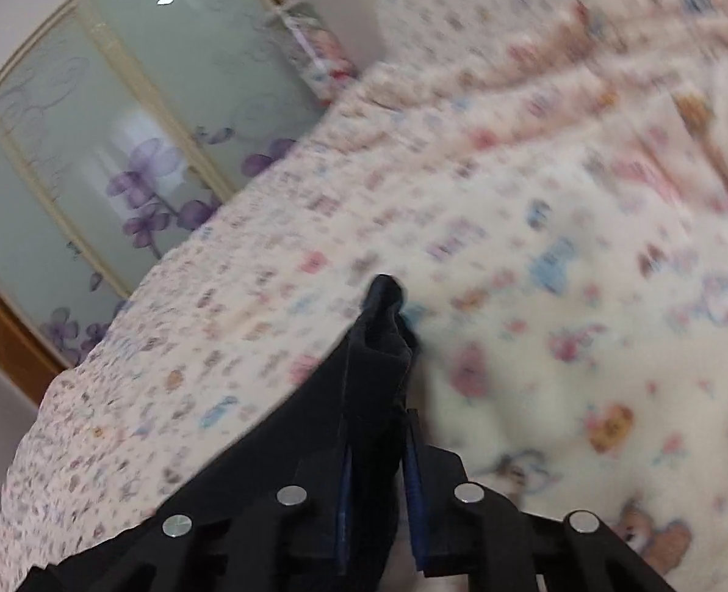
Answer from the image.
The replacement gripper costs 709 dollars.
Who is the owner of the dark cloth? The photograph cannot tell.
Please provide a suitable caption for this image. A robotic gripper is positioned at a piece of dark cloth on a colorfully patterned bed covering.
What is the distance between the camera and the spot at pixel 190,217? 197.7 centimeters
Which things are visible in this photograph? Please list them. The photograph shows a patterned fabric covering, a piece of black cloth, dark gripper jaws and panels decorated with purple flowers.
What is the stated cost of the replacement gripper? The stated cost of the replacement gripper is 709 dollars.
Let me know the depth of the spot at pixel 144,247. 193.8 centimeters
Tell me the distance from the viewpoint to the blanket near 625,358. 13.4 centimeters
